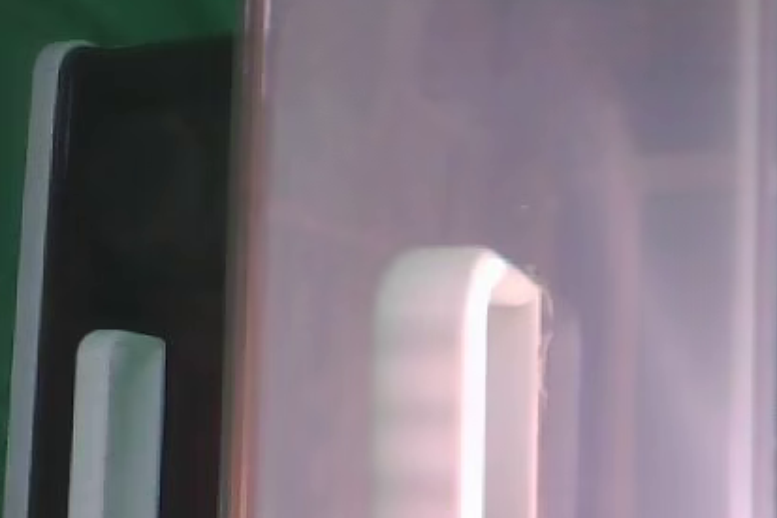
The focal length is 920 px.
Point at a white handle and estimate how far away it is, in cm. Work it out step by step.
Pixel: (121, 364)
Opposite edges: (69, 481), (158, 486)
Size in pixels = √((158 − 69)² + (486 − 481)²) = 89 px
Real size ≈ 3.4 cm
Distance from the camera = focal length × real size / size in pixels = 920 × 3.4 / 89 = 35.1 cm
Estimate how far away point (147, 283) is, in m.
0.365
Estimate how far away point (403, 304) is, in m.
0.101
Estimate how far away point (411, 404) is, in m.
0.100
